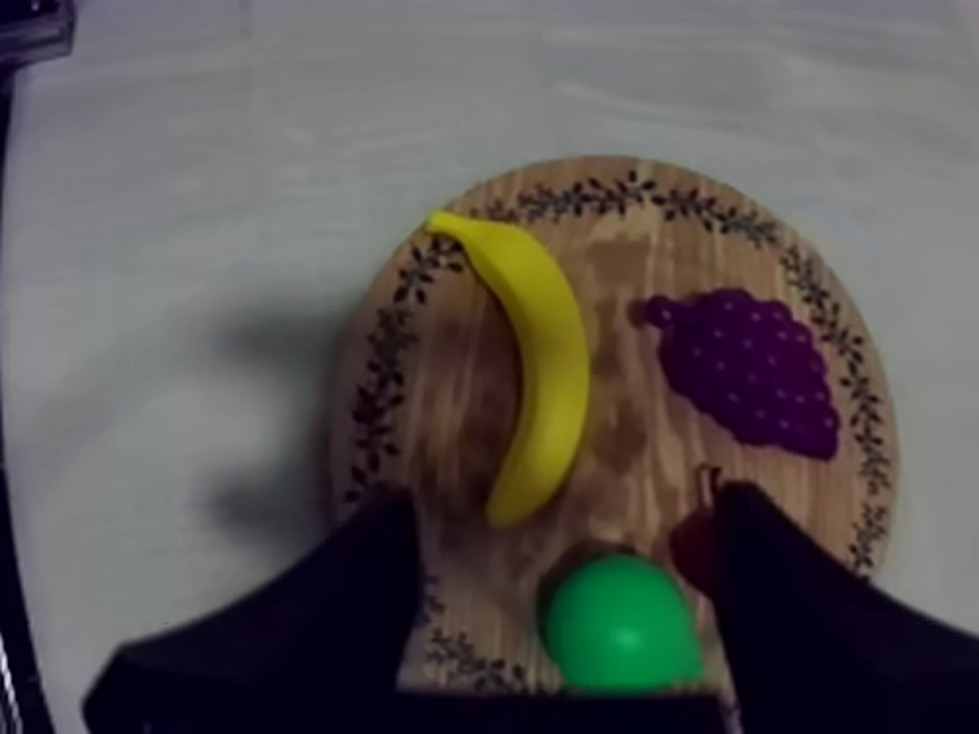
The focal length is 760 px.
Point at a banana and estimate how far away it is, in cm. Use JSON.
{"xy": [512, 264], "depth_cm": 33.7}
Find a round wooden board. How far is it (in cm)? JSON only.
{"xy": [649, 231], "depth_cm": 39.5}
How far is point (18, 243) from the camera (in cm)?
28.8
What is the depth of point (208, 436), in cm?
30.9
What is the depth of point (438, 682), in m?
0.314
